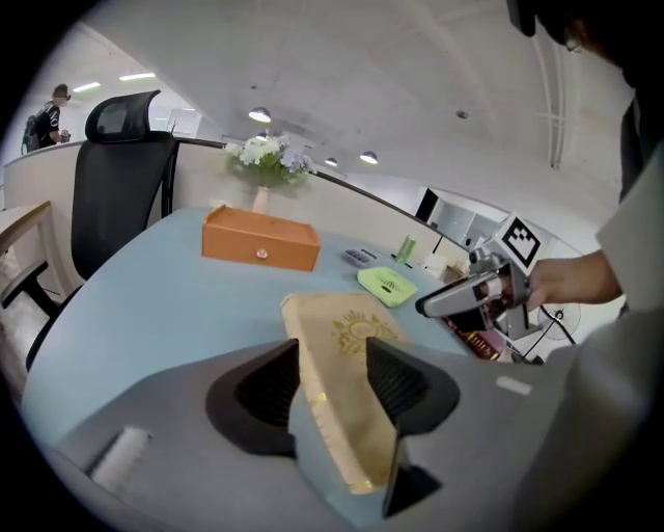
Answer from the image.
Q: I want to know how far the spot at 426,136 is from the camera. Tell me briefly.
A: Depth: 3069 mm.
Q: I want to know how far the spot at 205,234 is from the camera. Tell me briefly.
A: Depth: 242 mm.
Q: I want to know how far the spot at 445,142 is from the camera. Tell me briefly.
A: Depth: 2749 mm.
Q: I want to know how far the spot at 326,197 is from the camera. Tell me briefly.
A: Depth: 682 mm.
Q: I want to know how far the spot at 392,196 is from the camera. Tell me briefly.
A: Depth: 4925 mm.
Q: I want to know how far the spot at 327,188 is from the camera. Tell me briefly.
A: Depth: 661 mm.
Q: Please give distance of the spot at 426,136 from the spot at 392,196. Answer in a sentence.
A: It comes to 2185 mm.
